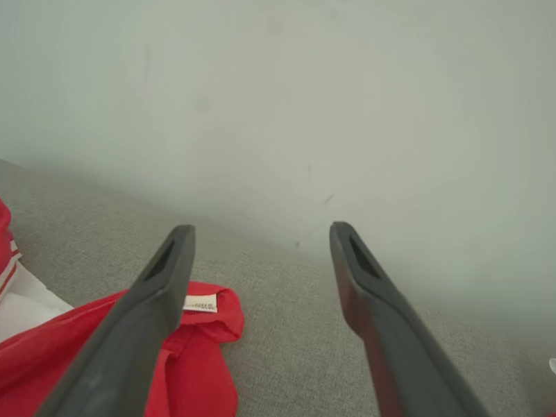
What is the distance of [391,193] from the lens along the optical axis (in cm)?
37.9

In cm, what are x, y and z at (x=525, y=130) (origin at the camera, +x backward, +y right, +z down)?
(-30.8, 22.7, -7.1)

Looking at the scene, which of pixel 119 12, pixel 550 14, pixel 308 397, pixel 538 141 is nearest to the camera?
pixel 308 397

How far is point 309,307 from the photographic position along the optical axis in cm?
27.0

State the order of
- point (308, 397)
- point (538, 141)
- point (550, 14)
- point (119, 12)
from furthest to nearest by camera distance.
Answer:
point (119, 12)
point (538, 141)
point (550, 14)
point (308, 397)

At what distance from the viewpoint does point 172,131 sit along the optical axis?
0.408 meters

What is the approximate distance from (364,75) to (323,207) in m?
0.159

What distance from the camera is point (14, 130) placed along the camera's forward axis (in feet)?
1.563

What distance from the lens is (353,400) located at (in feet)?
0.710

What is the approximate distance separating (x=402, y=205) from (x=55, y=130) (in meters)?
0.463

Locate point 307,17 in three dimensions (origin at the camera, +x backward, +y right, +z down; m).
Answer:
(-0.305, 0.027, -0.175)

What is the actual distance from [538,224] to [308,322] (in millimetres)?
275

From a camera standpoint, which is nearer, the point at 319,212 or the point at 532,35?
the point at 532,35

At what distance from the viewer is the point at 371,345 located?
0.075 meters

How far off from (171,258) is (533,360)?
1.083 ft

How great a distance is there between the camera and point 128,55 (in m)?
0.369

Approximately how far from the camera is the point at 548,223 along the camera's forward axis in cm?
34.9

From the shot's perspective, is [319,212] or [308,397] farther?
[319,212]

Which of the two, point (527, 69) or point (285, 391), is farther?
point (527, 69)

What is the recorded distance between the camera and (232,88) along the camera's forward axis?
35.9cm

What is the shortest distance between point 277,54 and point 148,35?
0.143 metres

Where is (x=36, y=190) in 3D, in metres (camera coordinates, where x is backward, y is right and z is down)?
(-0.313, -0.228, -0.017)

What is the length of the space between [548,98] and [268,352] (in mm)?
315
